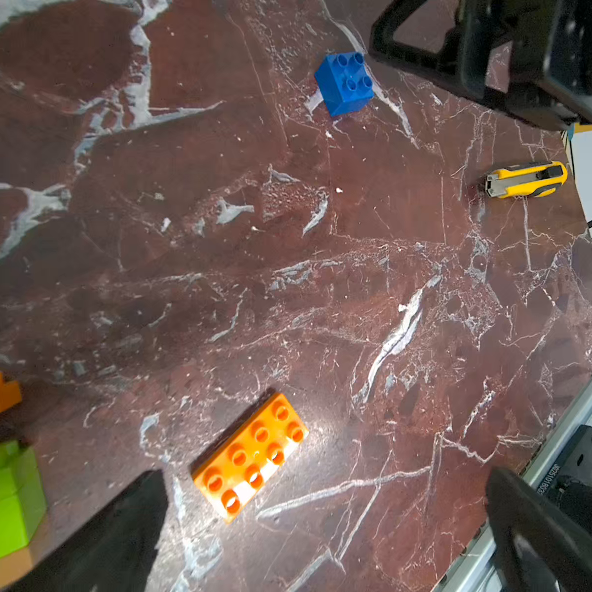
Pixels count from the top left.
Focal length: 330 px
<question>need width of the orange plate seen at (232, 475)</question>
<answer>33 millimeters</answer>
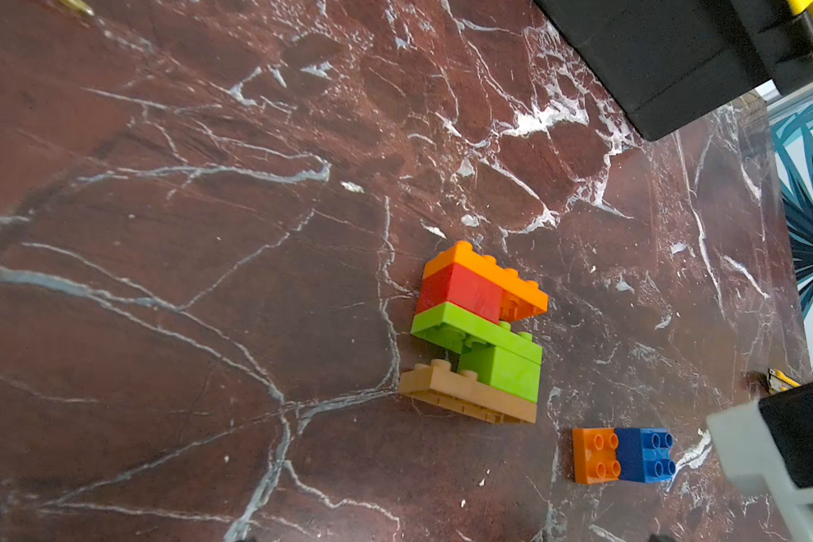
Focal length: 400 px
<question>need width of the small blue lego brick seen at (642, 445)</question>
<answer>35 millimeters</answer>
